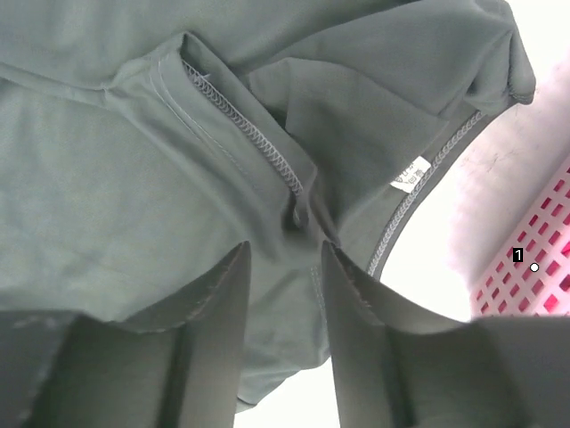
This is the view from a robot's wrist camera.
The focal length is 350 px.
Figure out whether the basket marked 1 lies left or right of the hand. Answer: Right.
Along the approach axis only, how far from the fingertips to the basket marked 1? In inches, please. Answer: 0.2in.
